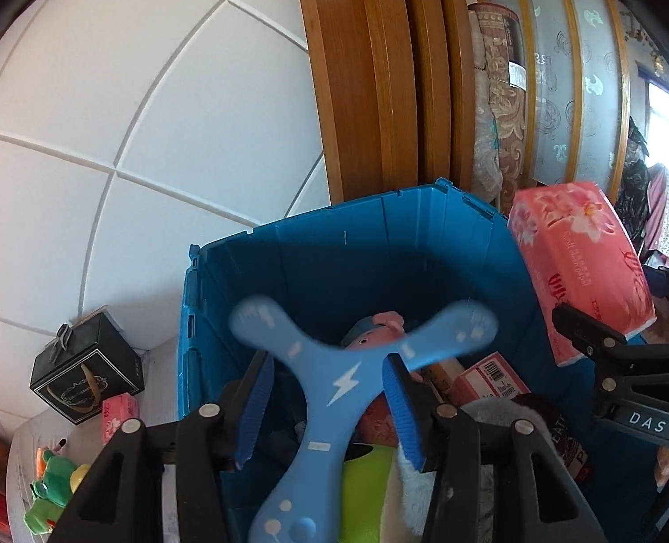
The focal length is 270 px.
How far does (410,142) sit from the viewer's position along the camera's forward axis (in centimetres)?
58.2

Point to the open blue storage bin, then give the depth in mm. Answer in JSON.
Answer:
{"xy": [371, 255], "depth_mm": 454}

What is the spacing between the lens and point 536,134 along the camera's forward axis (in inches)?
33.60

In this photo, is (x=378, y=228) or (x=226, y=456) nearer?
(x=226, y=456)

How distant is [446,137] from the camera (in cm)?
64.2

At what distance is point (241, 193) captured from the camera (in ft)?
1.880

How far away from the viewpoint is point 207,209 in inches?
21.39

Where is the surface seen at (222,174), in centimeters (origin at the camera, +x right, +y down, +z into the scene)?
(-23.7, -21.1, 52.7)

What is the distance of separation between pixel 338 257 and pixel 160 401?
0.490m

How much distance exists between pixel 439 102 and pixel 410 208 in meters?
0.376

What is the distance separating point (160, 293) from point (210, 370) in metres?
0.446

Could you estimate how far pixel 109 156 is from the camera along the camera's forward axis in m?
0.360

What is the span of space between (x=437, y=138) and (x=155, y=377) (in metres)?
0.925

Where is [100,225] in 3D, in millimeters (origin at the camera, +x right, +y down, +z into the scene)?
(-476, -104, 405)

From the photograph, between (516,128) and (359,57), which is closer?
(359,57)

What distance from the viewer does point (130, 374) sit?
1.530ft

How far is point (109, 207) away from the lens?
0.403 meters

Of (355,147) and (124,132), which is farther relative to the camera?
(355,147)
